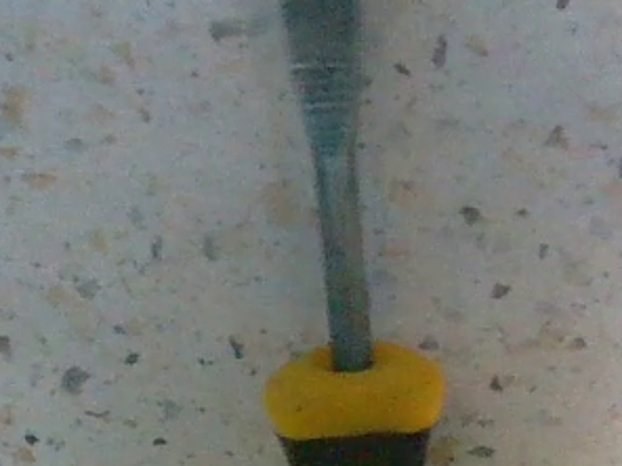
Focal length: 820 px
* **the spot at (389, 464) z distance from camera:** 7.7 centimeters
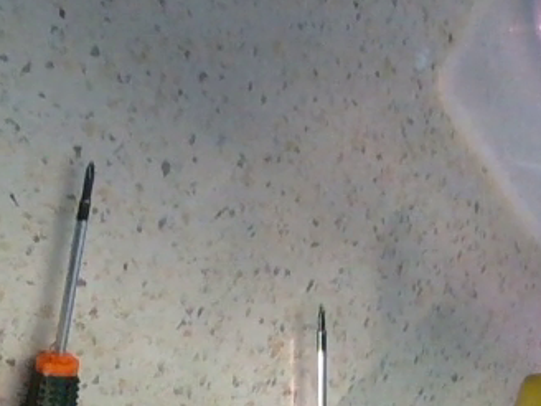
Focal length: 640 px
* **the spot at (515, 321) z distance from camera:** 31.9 centimeters
